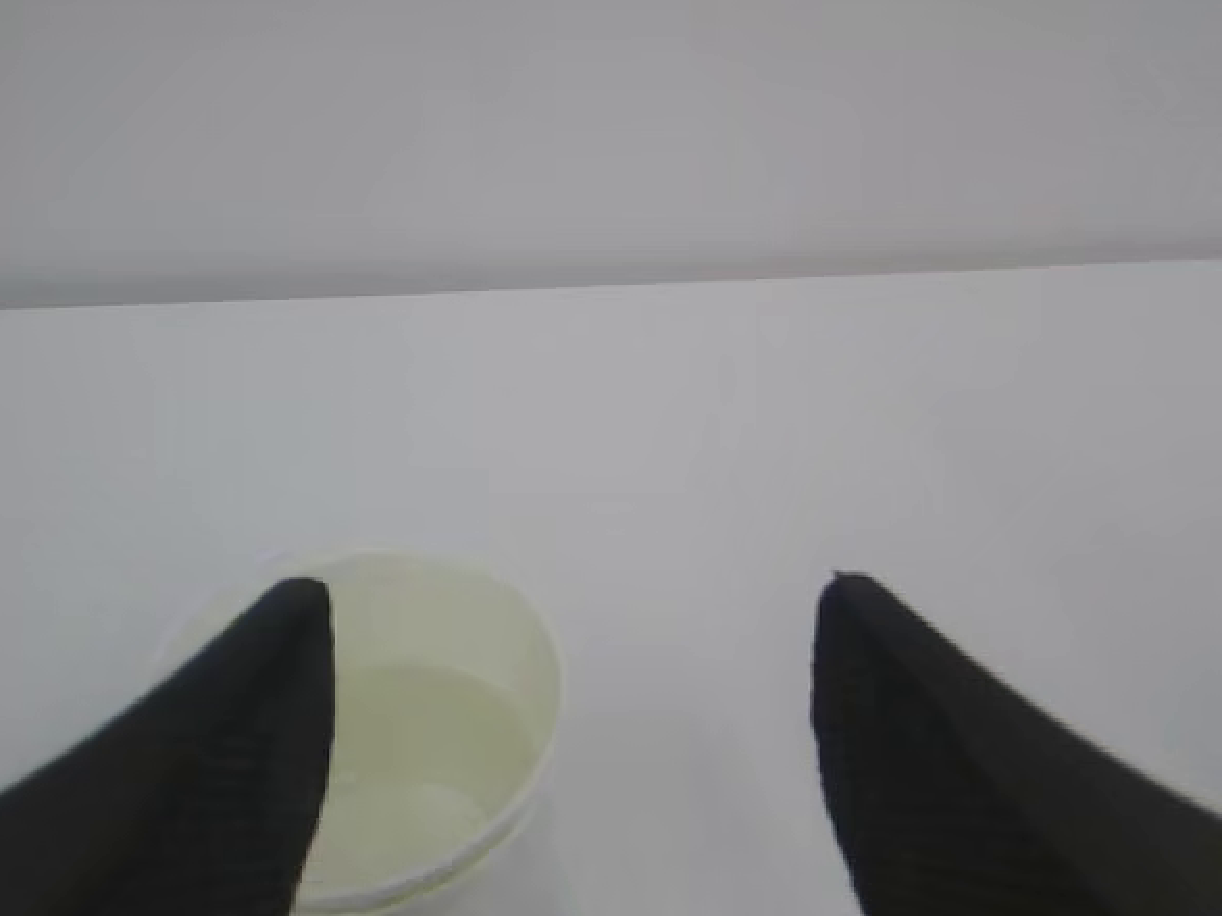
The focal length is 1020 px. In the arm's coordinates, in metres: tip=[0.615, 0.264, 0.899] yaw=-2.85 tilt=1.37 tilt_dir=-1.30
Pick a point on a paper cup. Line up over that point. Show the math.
Paper cup: at (436, 719)
Going straight down, the gripper lands: below the image
Error right in the image ≈ -0.021 m
Error up in the image ≈ 0.065 m
Image right, in the arm's axes = (cos(yaw), sin(yaw)) = (cos(-2.85), sin(-2.85)) = (-0.958, -0.287)
Image up, in the arm's axes = (-sin(yaw), cos(yaw)) = (0.287, -0.958)
Move = error right × image right + error up × image up = -0.021 × (-0.958, -0.287) + 0.065 × (0.287, -0.958) = (0.039, -0.056) m
Target = tip + move = (0.615, 0.264) + (0.039, -0.056) = (0.654, 0.208) m
Length of the move = √(0.039² + (-0.056)²) = 0.068 m
Lined up to begin with (within 0.02 m)? 0.068 ≥ 0.02, so no
